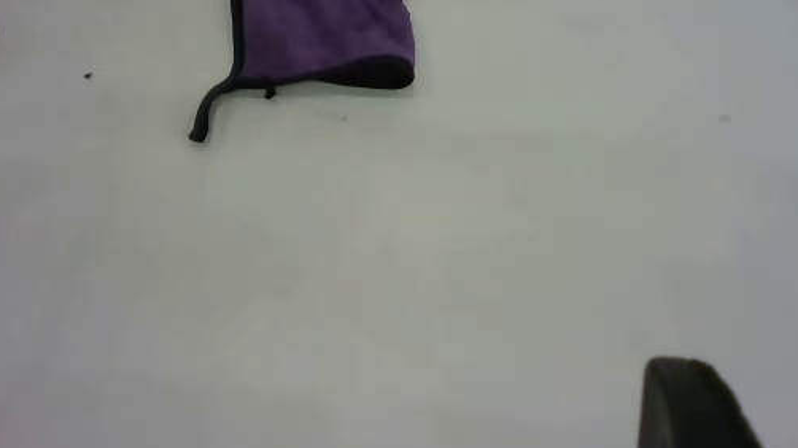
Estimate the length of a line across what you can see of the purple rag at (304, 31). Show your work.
Physical size ~ 10.7 cm
Endpoints: (232, 31), (412, 31)
Apparent size = 412 - 232 = 180 px
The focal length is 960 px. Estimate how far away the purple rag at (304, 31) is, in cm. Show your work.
Distance from the camera = focal length * physical size / apparent size = 960 * 10.7 / 180 = 57.1 cm
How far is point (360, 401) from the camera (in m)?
0.47
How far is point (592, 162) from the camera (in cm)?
54.6
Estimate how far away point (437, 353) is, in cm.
48.7
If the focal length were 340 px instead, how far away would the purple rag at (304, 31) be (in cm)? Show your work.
Distance from the camera = focal length * physical size / apparent size = 340 * 10.7 / 180 = 20.2 cm
